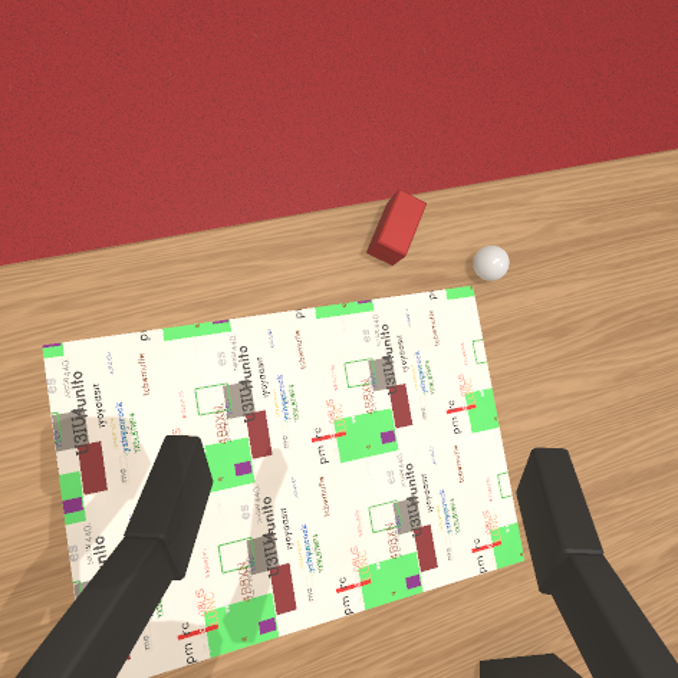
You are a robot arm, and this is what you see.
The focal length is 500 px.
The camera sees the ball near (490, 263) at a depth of 0.36 m.
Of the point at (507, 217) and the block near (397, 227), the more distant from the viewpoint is the point at (507, 217).
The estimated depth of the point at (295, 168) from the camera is 1.08 m.
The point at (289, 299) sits 0.35 m from the camera.
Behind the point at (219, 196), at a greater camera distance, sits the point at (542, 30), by 0.21 m.
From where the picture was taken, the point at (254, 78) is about 1.08 m away.
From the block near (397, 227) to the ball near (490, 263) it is 0.08 m.
